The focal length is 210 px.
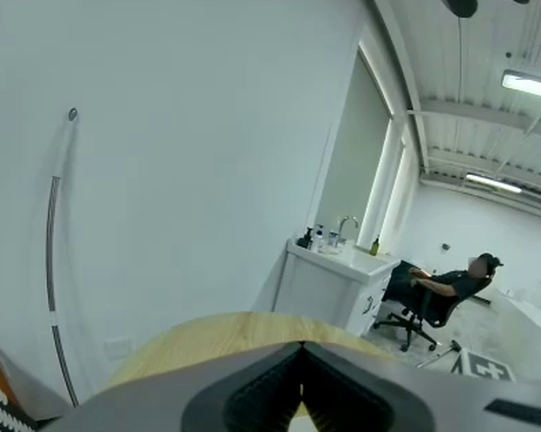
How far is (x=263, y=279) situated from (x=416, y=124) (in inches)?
130.08

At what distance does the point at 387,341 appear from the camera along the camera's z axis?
1.536 meters

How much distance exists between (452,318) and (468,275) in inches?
64.39

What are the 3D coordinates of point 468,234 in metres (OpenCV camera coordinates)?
(4.252, 0.283, 3.297)

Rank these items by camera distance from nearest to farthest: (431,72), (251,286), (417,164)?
1. (251,286)
2. (431,72)
3. (417,164)

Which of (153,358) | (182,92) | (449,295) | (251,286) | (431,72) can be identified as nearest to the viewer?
(153,358)

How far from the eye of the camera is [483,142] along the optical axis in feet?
7.341

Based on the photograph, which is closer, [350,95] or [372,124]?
[350,95]

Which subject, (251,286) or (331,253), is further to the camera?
(331,253)

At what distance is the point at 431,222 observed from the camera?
382.2cm

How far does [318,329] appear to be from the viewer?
49.3 cm

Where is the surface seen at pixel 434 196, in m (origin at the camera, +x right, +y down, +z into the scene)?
(3.635, -0.551, 3.837)

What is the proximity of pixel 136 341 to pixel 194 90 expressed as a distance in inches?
35.89

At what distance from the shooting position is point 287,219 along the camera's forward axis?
1.122 m

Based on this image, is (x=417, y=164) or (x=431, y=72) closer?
(x=431, y=72)

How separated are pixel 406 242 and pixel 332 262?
13.863 feet

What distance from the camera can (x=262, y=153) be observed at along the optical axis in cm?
90.7

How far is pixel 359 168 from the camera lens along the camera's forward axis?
6.342 ft

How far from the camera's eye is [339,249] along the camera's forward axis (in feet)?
4.535

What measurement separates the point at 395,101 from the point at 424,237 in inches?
129.81

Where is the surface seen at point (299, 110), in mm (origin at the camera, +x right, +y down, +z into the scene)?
(133, -532, 998)

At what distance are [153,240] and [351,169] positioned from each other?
1674mm

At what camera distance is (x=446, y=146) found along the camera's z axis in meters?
2.943
